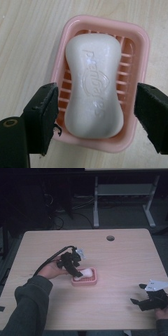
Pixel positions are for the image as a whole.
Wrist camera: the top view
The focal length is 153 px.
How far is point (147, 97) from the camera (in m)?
0.086
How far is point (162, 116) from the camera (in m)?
0.073
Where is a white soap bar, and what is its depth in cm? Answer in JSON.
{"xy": [94, 87], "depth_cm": 12.4}
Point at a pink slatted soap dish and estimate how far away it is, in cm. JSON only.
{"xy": [141, 45], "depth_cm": 14.5}
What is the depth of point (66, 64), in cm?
15.0
